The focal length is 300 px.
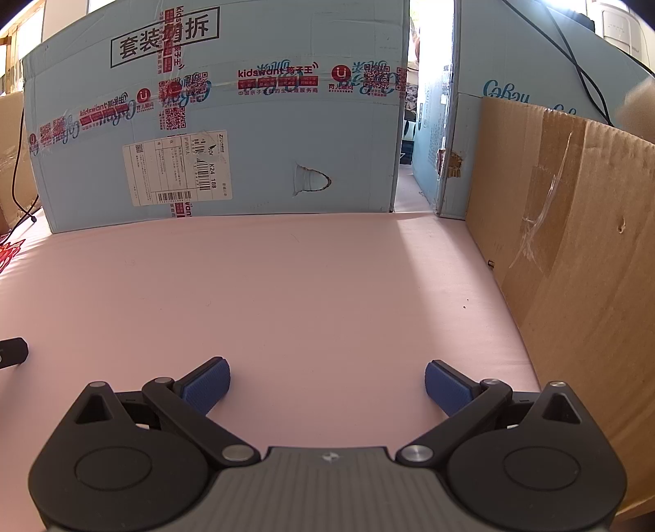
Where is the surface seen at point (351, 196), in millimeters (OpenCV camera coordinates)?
(24, -96, 302)

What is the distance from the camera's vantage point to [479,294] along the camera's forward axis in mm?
210

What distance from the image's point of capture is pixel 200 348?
168 mm

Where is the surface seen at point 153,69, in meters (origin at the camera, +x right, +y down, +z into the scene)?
(-0.175, -0.221, 0.208)

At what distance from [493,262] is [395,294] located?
0.312ft

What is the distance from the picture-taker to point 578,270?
112 millimetres

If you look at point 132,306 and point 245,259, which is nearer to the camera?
point 132,306

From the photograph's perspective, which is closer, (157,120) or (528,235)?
(528,235)

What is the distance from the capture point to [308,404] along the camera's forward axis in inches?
5.61

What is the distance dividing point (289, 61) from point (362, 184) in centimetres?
14.5

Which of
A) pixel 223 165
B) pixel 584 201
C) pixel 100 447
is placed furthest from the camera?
pixel 223 165

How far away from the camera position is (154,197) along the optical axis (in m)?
0.29

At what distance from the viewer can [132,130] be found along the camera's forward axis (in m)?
0.24

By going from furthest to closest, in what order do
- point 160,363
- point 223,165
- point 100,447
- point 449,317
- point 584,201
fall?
point 223,165, point 449,317, point 160,363, point 584,201, point 100,447

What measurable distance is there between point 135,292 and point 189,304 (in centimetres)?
5.6

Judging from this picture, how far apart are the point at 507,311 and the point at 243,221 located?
0.834ft

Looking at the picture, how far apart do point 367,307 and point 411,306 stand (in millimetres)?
30

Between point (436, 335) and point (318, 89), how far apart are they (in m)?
0.23

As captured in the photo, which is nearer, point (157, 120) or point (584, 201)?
point (584, 201)

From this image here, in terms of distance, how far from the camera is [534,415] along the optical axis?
0.200ft

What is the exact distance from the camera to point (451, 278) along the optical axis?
22.5 cm

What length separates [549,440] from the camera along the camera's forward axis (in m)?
0.05

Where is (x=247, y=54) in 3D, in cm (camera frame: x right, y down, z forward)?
(-7.5, -21.7, 21.2)
